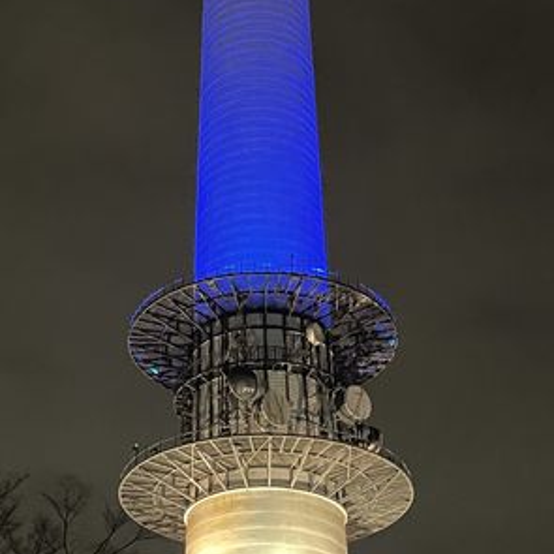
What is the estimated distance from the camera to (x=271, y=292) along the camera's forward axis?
57.3 metres

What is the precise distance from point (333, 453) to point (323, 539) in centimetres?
373

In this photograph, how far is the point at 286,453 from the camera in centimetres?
5295

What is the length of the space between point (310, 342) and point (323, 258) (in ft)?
17.1

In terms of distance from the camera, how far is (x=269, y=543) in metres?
51.3

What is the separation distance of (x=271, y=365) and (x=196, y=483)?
6.39m

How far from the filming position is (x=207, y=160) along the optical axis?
63.1m

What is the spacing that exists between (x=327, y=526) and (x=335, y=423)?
494 centimetres

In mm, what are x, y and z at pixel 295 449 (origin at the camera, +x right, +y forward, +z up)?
(802, 52882, -7492)

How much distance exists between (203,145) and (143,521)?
19.7 m

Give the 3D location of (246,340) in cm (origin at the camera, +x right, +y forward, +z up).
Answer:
(-141, 5689, -299)

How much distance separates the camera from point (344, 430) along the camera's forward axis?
5523cm

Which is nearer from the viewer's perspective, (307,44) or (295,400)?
(295,400)

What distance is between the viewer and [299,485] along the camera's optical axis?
53041 millimetres

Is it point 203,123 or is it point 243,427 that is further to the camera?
point 203,123

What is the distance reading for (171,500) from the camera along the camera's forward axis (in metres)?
57.3

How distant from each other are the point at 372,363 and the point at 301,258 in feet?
21.1

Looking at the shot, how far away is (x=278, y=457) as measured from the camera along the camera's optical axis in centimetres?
5308

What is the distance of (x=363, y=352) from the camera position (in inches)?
2363

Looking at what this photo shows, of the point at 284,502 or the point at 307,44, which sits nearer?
the point at 284,502

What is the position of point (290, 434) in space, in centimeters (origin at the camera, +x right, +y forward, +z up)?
(55, 5237, -678)
